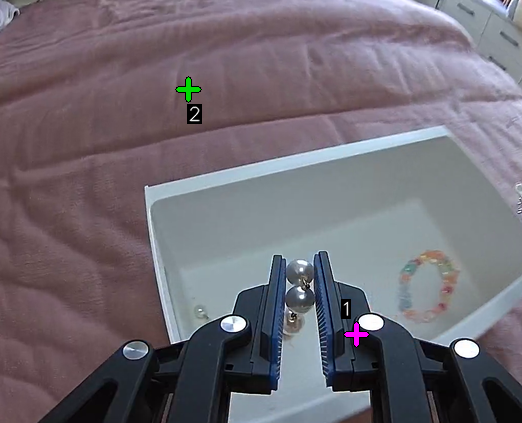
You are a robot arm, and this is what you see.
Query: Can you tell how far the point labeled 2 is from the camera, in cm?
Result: 41 centimetres.
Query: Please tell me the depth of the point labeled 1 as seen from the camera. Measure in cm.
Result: 8 centimetres.
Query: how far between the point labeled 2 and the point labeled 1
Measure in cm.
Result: 41 centimetres.
